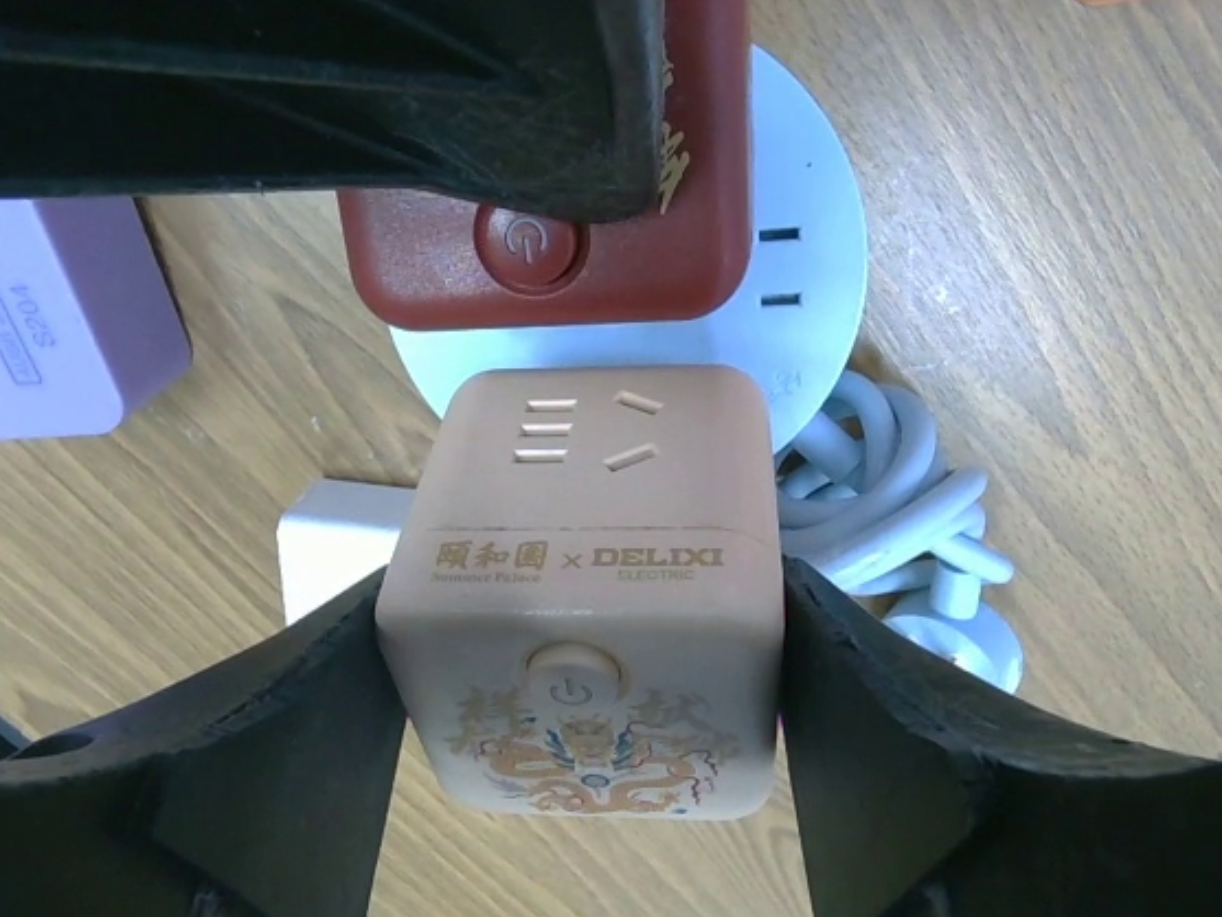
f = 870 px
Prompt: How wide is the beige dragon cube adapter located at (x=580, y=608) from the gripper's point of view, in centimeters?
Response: 5.3 centimeters

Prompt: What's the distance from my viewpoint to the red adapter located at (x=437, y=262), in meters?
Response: 0.117 meters

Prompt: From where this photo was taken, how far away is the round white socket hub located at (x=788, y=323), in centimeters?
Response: 16.2 centimeters

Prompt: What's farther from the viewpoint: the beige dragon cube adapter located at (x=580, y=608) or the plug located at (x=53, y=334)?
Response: the plug

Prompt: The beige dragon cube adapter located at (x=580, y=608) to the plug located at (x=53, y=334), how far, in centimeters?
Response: 14.8 centimeters

